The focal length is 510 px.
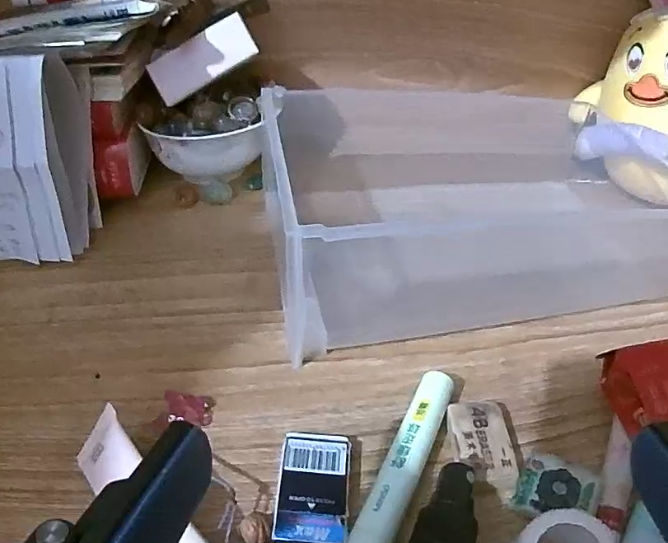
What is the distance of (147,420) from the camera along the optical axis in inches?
8.31

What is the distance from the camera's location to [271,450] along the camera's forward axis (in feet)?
0.668

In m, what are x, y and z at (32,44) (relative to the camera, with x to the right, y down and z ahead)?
(-0.174, -0.124, 0.226)

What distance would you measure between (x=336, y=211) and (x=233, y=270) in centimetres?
8.8

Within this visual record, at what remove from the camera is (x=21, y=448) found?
19.2 cm

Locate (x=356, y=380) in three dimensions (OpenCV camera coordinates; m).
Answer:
(0.010, 0.051, 0.234)

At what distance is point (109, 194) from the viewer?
1.060 ft

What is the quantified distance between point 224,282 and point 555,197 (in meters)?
0.263

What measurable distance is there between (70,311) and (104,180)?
9.9cm

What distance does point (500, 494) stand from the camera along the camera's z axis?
0.180m

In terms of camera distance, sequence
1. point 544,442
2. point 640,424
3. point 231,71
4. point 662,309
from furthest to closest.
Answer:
point 231,71 → point 662,309 → point 544,442 → point 640,424

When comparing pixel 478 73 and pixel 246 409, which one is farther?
pixel 478 73

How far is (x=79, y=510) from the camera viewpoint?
0.571ft

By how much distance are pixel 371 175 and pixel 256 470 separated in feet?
0.753

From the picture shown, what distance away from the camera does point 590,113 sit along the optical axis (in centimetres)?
35.2

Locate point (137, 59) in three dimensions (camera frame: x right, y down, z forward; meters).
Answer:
(-0.135, -0.138, 0.299)

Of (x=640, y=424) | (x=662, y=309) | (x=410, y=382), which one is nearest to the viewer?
(x=640, y=424)

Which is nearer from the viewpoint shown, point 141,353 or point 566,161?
point 141,353

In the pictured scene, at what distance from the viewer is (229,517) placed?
17.8 centimetres

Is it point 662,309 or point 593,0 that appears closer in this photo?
point 662,309

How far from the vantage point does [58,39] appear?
23.1 centimetres

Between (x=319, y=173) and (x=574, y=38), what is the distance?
0.910 feet

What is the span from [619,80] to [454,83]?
14.7 cm
